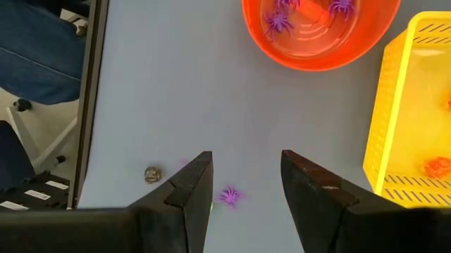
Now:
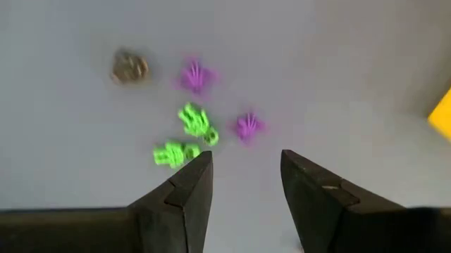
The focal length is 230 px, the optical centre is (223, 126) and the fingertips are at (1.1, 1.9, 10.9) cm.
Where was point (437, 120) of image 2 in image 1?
[365, 168]
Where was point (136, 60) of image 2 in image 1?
[156, 171]
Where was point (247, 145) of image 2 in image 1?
[234, 208]
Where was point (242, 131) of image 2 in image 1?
[227, 199]
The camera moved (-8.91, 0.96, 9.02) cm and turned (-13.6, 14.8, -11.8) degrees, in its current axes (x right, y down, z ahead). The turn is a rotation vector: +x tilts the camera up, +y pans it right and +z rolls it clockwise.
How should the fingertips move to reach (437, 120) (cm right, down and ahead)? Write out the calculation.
Same point in image 1: (365, 168)
Lens distortion: small
Corrected for the turn = (365, 168) rotated by (13.6, -14.8, 11.8) degrees = (286, 130)
Disparity in x = 286 − 437 = -151 px
Pixels from centre = 286 − 223 = 63 px
Depth = (focal length × move right − pixels from centre × move ahead) ÷ disparity = (230 × (-8.91) − 63 × 9.02) ÷ (-151) = (-2049.3 − 568.26) ÷ (-151) = -2617.56 ÷ (-151) = 17.3 cm
Right of the camera ≈ 16.3 cm
Down from the camera ≈ -0.5 cm
From the fingertips = (right, down, depth) − fingertips = (16.3, -0.5, 17.3) − (1.1, 1.9, 10.9) = (15.2, -2.4, 6.4) cm
Between the fingers? no
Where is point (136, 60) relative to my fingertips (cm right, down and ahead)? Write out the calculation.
Same point in image 1: (156, 171)
Lens distortion: small
Corrected for the turn = (156, 171) rotated by (13.6, -14.8, 11.8) degrees = (83, 95)
Disparity in x = 83 − 136 = -53 px
Pixels from centre = 83 − 223 = -140 px
Depth = (focal length × move right − pixels from centre × move ahead) ÷ disparity = (230 × (-8.91) − (-140) × 9.02) ÷ (-53) = (-2049.3 − (-1262.8)) ÷ (-53) = -786.5 ÷ (-53) = 14.8 cm
Right of the camera = (x − centre x) × depth ÷ focal length = (136 − 223) × 14.8 ÷ 230 = -5.6 cm
Down from the camera = (y − centre y) × depth ÷ focal length = (60 − 126) × 14.8 ÷ 230 = -4.2 cm
From the fingertips = (right, down, depth) − fingertips = (-5.6, -4.2, 14.8) − (1.1, 1.9, 10.9) = (-6.7, -6.1, 3.9) cm
Between the fingers? no
